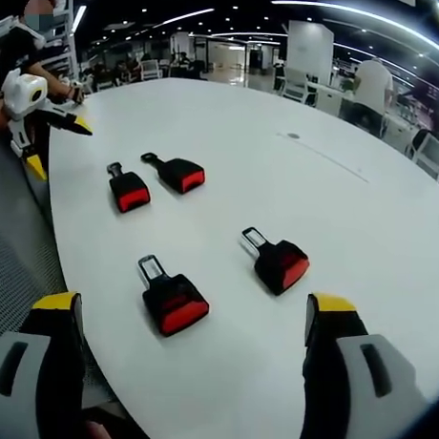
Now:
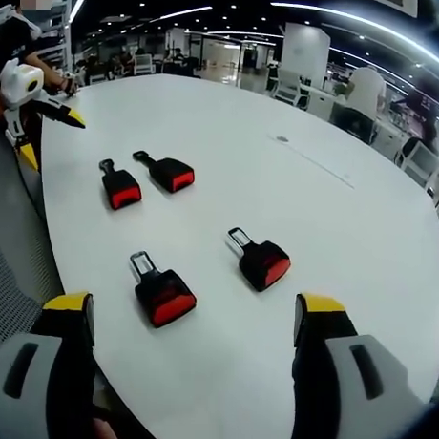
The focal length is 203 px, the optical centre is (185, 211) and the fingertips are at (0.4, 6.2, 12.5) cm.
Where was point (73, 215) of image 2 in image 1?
[80, 220]
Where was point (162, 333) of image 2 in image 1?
[173, 342]
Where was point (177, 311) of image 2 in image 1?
[188, 318]
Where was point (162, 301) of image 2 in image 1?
[172, 308]
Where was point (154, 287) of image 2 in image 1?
[163, 293]
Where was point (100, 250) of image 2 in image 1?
[107, 255]
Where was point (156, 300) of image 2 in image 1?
[165, 306]
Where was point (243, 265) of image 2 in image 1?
[259, 267]
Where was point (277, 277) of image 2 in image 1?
[295, 278]
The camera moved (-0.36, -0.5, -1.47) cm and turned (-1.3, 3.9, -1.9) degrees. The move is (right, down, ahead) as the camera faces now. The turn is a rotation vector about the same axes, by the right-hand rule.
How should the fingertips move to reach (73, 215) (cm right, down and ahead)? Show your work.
Match in image 1: (80, 220)
Lens distortion: too large to triangulate
Estimated depth ≈ 29.2 cm
Right of the camera ≈ -18.0 cm
Down from the camera ≈ 0.6 cm
From the fingertips = (right, down, depth) − fingertips = (-18.0, 0.6, 29.2) − (0.4, 6.2, 12.5) = (-18.4, -5.6, 16.7) cm
Would the fingertips close on that exact spot? no
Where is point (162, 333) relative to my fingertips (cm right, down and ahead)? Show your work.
Match in image 1: (173, 342)
Lens distortion: too large to triangulate
Estimated depth ≈ 17.7 cm
Right of the camera ≈ -2.3 cm
Down from the camera ≈ 12.3 cm
From the fingertips = (right, down, depth) − fingertips = (-2.3, 12.3, 17.7) − (0.4, 6.2, 12.5) = (-2.7, 6.1, 5.2) cm
Would the fingertips close on that exact spot? no
